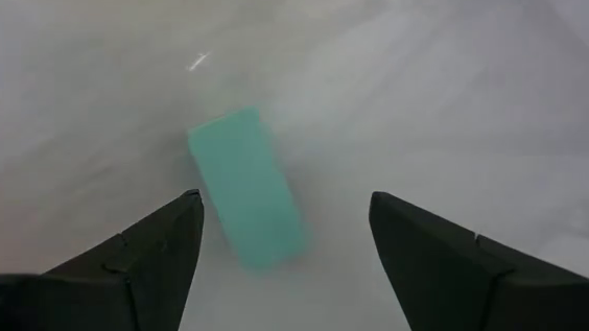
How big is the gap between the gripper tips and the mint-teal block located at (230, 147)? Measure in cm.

3.2 centimeters

